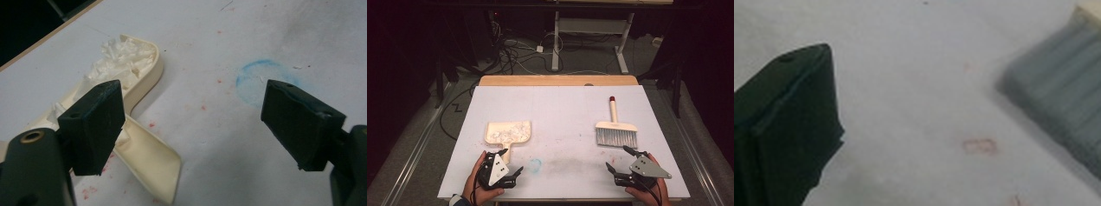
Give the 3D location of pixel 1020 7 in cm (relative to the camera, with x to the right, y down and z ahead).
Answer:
(6.0, -5.6, 25.6)

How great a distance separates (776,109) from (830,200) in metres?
0.087

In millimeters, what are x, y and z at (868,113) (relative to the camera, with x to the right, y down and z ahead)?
(-19, 4, 185)

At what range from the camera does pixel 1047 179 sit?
0.585ft

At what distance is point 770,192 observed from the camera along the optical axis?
7.6cm

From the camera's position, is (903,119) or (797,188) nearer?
(797,188)

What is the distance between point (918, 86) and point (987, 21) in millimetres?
67

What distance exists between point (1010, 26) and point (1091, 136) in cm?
8.4

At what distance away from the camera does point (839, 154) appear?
6.70 inches

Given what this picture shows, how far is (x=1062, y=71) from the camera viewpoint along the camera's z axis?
0.203m

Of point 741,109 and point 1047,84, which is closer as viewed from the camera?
point 741,109

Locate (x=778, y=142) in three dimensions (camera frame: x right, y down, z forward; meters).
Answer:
(-0.022, 0.006, 0.078)

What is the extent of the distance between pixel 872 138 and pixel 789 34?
0.066 m

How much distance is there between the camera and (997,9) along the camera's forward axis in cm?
25.0

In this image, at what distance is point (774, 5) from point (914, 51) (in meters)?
0.069

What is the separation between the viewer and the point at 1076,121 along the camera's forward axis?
0.186 metres

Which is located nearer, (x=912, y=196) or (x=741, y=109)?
(x=741, y=109)

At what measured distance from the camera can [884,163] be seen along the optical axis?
17.1 cm

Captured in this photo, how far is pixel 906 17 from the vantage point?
230 millimetres

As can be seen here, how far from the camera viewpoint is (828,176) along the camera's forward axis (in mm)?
164

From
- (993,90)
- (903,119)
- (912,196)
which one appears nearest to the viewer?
(912,196)

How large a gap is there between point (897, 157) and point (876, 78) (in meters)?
0.041

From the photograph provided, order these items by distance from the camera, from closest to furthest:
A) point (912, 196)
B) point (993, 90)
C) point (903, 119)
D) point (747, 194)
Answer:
point (747, 194) < point (912, 196) < point (903, 119) < point (993, 90)
